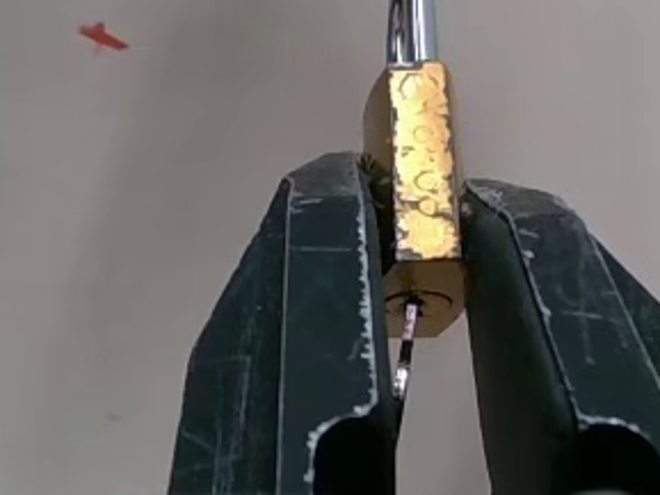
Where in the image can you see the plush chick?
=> not in this picture
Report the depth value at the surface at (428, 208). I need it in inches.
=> 3.7
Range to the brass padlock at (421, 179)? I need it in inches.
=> 3.8
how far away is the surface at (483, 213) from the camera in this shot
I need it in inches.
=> 3.5
